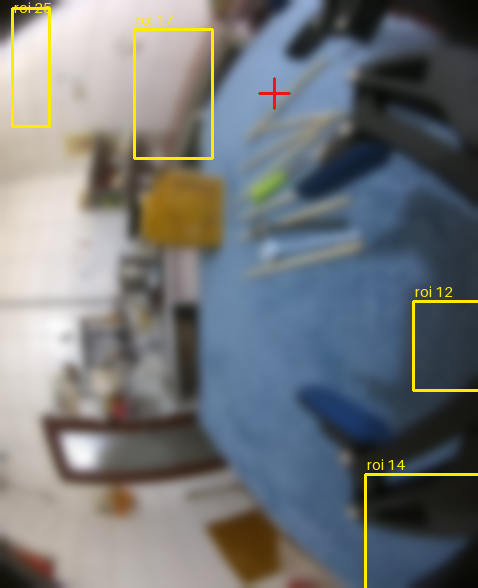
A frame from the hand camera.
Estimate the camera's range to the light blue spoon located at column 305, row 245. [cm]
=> 23.3cm.
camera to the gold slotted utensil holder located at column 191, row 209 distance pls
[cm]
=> 42.3cm.
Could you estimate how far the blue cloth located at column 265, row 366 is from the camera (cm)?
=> 31.4cm.
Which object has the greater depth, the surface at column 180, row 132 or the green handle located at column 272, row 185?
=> The surface at column 180, row 132.
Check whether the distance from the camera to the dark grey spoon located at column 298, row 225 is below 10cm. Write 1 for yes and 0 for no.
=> 0
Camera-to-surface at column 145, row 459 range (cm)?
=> 140.6cm.
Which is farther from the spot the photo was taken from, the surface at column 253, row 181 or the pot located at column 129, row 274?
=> The pot located at column 129, row 274.
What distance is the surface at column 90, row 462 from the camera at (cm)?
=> 119.8cm.
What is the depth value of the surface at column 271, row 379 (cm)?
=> 29.8cm.
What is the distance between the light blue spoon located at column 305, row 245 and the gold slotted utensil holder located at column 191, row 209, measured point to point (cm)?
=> 27.5cm.
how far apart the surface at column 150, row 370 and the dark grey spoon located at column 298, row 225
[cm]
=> 159.3cm.
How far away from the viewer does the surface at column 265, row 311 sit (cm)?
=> 31.6cm.
